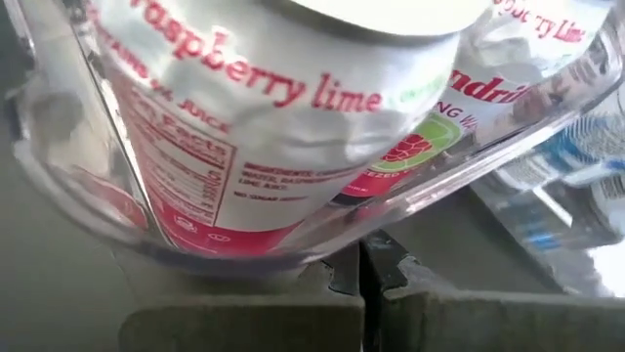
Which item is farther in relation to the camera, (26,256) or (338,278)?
(26,256)

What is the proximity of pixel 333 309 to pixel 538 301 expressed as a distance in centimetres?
2.4

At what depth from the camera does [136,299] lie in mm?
131

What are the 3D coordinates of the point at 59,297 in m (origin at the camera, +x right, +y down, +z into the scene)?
(-0.101, 0.047, 0.123)

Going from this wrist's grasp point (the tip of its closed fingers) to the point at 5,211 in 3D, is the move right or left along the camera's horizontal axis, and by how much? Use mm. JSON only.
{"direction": "left", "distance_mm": 138}

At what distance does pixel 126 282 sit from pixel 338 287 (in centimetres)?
11.3

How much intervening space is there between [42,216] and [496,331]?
0.167 meters

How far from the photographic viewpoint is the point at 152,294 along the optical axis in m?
0.133

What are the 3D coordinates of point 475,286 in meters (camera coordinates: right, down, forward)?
(0.099, 0.068, 0.195)

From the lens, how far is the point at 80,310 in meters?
0.123

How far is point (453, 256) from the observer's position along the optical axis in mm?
199

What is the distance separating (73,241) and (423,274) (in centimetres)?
14.1

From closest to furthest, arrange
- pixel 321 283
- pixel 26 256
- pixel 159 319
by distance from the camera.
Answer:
pixel 159 319 < pixel 321 283 < pixel 26 256

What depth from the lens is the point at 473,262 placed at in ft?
0.663

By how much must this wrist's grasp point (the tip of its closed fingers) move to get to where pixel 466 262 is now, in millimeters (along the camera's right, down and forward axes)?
(85, 36, 91)

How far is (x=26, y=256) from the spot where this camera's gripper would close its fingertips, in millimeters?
127

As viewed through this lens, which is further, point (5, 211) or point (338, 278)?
point (5, 211)

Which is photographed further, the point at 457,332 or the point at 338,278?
the point at 338,278

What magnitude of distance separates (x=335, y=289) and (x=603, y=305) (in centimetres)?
3.9

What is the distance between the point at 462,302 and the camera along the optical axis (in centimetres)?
4.1

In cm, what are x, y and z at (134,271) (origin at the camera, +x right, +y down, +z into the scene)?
(-7.8, 4.0, 13.5)

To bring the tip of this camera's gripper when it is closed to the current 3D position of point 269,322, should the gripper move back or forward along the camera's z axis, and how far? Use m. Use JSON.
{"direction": "back", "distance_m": 0.074}

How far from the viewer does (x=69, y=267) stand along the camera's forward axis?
128 millimetres

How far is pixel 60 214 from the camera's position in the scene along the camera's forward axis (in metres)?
0.135

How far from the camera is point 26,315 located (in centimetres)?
11.7

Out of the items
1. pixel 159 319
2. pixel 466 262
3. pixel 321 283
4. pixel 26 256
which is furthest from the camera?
pixel 466 262

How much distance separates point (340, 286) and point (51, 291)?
0.413 feet
